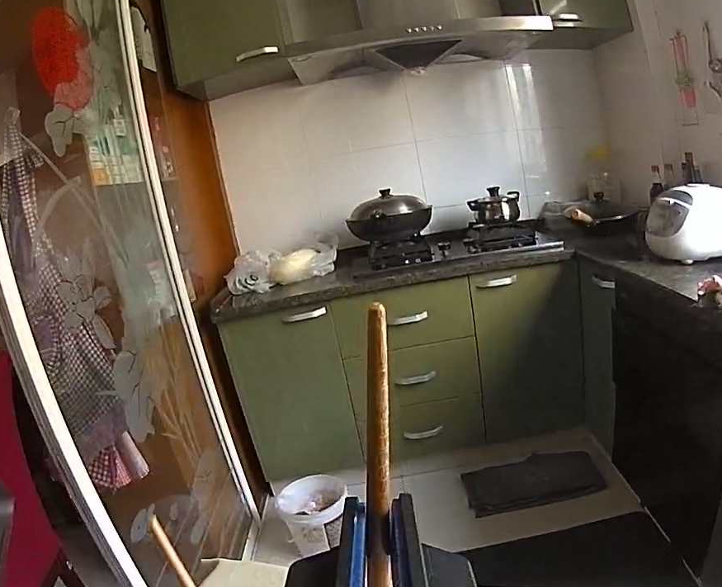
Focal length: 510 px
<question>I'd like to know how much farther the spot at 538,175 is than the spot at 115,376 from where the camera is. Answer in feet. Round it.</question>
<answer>4 ft</answer>
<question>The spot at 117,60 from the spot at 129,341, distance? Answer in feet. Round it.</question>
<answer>3 ft</answer>
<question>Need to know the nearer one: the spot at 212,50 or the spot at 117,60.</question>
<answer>the spot at 117,60</answer>
